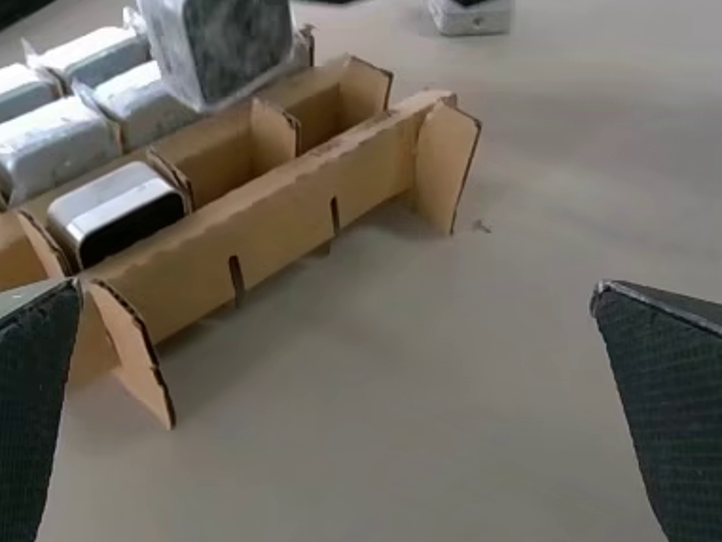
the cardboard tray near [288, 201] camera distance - 0.25 metres
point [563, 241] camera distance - 0.28 metres
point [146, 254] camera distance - 0.22 metres
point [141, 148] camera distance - 0.26 metres
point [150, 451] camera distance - 0.21 metres
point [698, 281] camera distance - 0.27 metres
